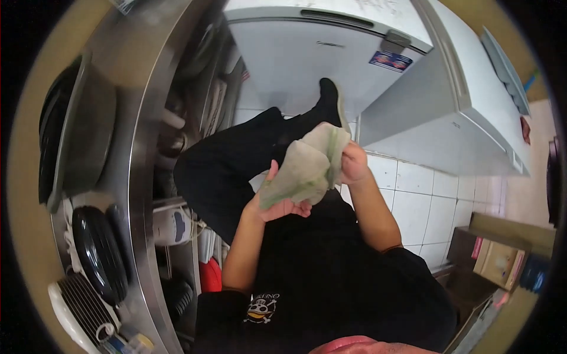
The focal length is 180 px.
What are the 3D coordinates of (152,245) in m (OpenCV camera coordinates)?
(-0.323, 0.154, 0.345)

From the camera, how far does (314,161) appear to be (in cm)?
24.3

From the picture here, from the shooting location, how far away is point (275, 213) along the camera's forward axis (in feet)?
1.328

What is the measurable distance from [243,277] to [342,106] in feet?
1.872

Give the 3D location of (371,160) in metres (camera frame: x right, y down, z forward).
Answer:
(0.544, -0.138, 1.011)

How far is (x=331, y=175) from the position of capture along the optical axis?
301 mm

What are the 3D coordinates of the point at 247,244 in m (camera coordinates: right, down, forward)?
(-0.078, 0.136, 0.383)

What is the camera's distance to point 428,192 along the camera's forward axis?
3.332 ft

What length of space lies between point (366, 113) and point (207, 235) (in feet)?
3.521

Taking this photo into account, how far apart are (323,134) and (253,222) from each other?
0.237 metres

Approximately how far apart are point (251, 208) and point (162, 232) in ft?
1.105

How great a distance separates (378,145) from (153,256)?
118.3cm

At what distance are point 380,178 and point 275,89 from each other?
33.32 inches

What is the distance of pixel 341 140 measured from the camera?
0.255 m

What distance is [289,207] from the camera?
0.412m

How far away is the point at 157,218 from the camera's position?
44.7 cm

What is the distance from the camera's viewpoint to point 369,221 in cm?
33.2

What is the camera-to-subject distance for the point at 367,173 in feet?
0.995
